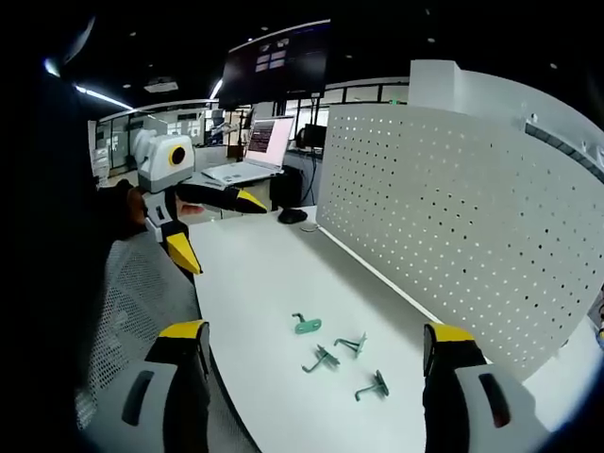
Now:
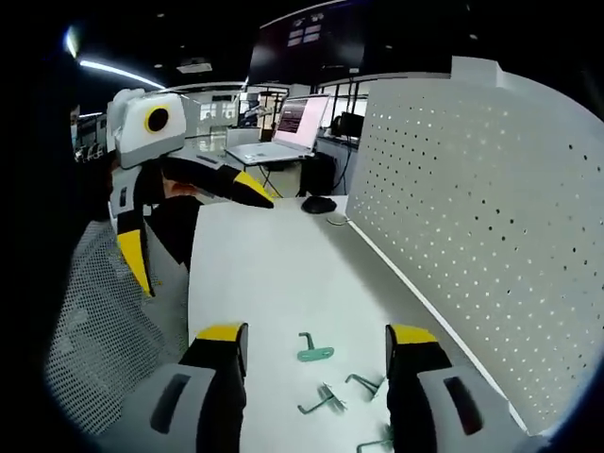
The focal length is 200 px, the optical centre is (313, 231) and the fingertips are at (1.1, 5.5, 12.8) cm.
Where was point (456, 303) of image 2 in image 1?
[423, 286]
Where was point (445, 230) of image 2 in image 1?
[406, 229]
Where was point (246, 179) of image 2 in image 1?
[246, 195]
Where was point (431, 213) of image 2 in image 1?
[393, 217]
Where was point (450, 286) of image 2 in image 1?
[416, 273]
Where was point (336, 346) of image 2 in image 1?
[322, 318]
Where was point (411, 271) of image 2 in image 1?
[382, 265]
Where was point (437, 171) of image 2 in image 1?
[394, 183]
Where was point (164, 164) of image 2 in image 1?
[177, 189]
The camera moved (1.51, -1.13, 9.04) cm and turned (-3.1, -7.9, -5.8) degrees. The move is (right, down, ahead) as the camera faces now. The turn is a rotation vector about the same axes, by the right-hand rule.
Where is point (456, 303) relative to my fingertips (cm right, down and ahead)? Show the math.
Same point in image 1: (423, 286)
Lens distortion: too large to triangulate
Estimated depth ≈ 23.9 cm
Right of the camera ≈ 22.4 cm
Down from the camera ≈ 11.3 cm
Offset = (right, down, depth) - fingertips = (22.4, 11.3, 23.9) - (1.1, 5.5, 12.8) = (21.3, 5.8, 11.1) cm
Is that point where the fingertips would close? no
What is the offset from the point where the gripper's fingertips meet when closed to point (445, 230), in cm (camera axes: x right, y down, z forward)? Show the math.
Same point in image 1: (406, 229)
Lens distortion: too large to triangulate
Estimated depth ≈ 25.8 cm
Right of the camera ≈ 20.3 cm
Down from the camera ≈ -0.1 cm
Offset = (right, down, depth) - fingertips = (20.3, -0.1, 25.8) - (1.1, 5.5, 12.8) = (19.2, -5.6, 13.0) cm
Is that point where the fingertips would close? no
